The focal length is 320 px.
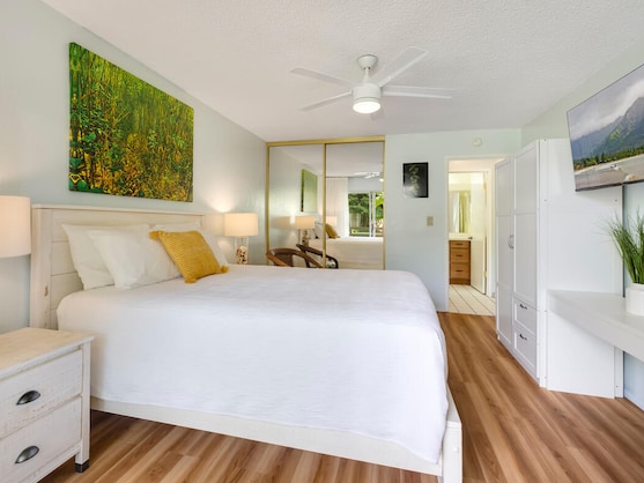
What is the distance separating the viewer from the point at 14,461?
1148 mm

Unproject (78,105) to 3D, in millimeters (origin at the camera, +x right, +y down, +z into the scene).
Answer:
(-1531, -850, 1961)

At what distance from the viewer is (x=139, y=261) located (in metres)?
1.92

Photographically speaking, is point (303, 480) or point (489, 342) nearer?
point (303, 480)

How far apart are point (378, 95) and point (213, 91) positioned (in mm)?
1636

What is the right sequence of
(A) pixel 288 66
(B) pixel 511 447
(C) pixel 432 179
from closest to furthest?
(B) pixel 511 447 < (A) pixel 288 66 < (C) pixel 432 179

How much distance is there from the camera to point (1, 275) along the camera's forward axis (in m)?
1.59

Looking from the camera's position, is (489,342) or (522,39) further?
(489,342)

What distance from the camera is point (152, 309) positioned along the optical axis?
1.56 m

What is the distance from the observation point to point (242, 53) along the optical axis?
2309 millimetres

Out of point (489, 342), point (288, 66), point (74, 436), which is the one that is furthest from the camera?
point (489, 342)

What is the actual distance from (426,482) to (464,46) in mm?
2611

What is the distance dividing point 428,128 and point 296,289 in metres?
3.23

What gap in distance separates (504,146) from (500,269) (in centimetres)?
189

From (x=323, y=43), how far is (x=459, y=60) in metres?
1.06

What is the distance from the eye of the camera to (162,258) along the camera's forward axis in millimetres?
2112

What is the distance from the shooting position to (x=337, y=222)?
4.83 m

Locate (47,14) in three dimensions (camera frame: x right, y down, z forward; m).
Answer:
(-1.60, -1.32, 1.82)

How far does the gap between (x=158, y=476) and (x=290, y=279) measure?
1308mm

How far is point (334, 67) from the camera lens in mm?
2508

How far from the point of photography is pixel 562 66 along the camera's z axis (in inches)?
100

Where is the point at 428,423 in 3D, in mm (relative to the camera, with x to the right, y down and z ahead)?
(407, 702, 1245)

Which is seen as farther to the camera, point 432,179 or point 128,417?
point 432,179
